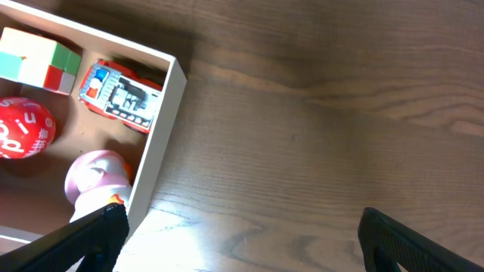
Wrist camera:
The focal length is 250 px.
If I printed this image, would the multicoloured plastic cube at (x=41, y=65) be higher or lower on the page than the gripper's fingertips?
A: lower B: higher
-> B: higher
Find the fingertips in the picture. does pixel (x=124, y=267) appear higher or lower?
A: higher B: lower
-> B: lower
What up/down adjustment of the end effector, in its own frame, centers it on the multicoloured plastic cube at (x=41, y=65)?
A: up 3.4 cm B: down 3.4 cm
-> A: up 3.4 cm
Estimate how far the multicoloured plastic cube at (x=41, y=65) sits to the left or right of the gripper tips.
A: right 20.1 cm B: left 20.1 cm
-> B: left 20.1 cm
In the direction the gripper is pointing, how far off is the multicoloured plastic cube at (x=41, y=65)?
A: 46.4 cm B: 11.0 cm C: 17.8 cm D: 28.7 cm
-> C: 17.8 cm
